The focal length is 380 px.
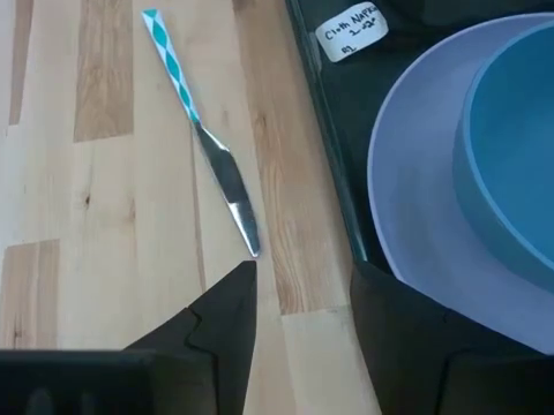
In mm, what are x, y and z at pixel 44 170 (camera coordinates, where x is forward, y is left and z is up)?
(270, 171, 28)

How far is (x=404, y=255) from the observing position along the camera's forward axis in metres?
0.22

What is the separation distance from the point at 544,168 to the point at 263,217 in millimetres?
182

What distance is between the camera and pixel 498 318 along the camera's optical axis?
216 millimetres

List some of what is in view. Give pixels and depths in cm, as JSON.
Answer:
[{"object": "knife", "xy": [203, 136], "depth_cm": 27.5}]

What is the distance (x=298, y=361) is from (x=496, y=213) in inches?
5.21

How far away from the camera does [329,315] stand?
0.23 metres

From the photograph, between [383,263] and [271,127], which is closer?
[383,263]

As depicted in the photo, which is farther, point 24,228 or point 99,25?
point 99,25

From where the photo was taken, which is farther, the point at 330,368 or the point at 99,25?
the point at 99,25

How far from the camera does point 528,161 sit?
0.792 ft

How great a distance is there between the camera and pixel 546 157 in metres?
0.24

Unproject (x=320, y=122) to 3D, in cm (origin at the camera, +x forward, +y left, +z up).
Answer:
(26.5, -3.0, 6.0)

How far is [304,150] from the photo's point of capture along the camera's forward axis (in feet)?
0.89

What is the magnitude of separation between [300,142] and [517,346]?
0.730 ft

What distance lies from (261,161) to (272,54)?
99 millimetres

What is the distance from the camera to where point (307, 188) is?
259 mm

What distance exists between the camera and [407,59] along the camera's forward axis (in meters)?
0.29
